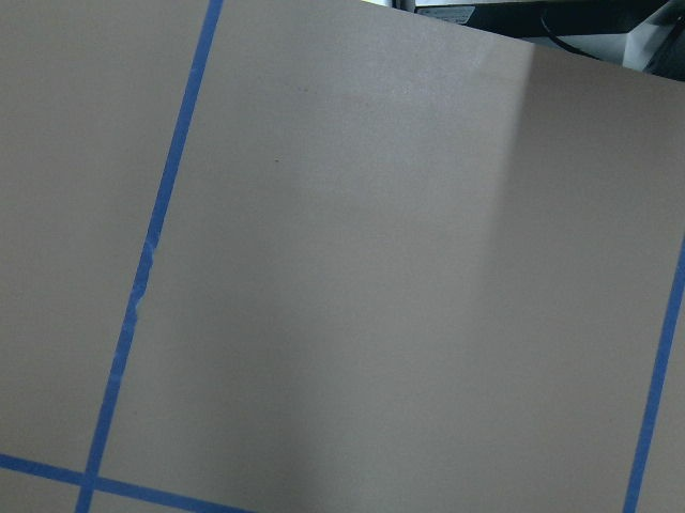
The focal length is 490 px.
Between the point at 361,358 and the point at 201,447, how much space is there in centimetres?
13.5

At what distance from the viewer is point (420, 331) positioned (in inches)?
14.81

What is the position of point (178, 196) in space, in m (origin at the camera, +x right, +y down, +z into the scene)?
(-0.125, -0.044, 0.373)

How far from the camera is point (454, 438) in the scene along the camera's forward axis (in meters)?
0.374

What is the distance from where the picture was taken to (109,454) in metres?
0.364

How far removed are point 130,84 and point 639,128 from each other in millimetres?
395

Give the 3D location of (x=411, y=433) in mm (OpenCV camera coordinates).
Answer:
(51, 135, 373)

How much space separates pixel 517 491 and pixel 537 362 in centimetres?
9.8

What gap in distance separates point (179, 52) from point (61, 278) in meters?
0.192

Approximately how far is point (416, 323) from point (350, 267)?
0.066m

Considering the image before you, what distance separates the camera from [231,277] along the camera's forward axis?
0.373 m

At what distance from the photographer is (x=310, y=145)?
0.378 m

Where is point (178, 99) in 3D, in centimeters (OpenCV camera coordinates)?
(-12.6, -11.8, 37.6)

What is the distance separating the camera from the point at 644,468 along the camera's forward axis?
379 mm

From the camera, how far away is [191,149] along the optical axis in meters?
0.375

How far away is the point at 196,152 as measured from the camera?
37.5 cm

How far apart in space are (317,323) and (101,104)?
23.3 centimetres

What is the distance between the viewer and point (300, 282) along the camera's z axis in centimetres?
37.4
